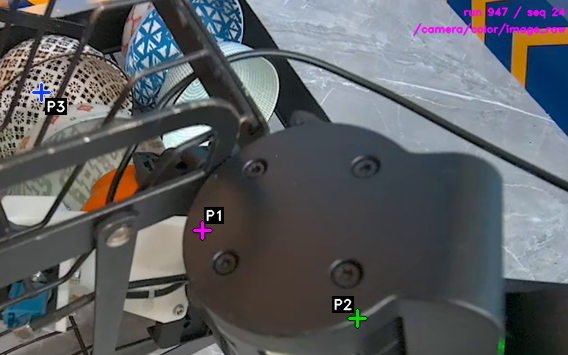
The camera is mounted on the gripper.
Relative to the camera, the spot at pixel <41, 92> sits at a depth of 29.4 cm.
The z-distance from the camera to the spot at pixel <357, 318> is 9.5 cm.
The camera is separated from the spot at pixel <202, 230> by 12.0 cm.
